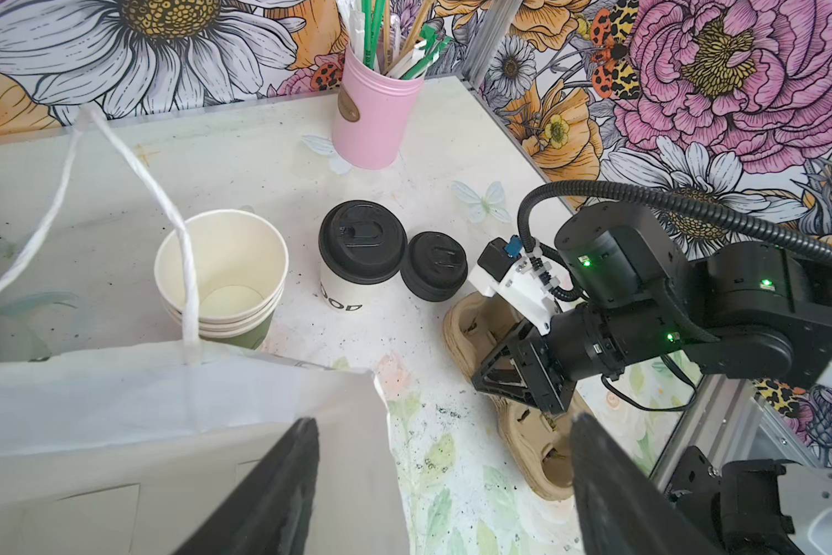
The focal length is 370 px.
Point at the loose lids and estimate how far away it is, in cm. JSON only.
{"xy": [434, 263], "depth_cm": 48.2}
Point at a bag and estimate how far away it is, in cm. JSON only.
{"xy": [159, 425], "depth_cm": 15.8}
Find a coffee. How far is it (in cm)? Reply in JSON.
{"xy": [359, 257], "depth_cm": 35.1}
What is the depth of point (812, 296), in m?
0.240
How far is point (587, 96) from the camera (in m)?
0.707
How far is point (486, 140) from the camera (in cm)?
73.2
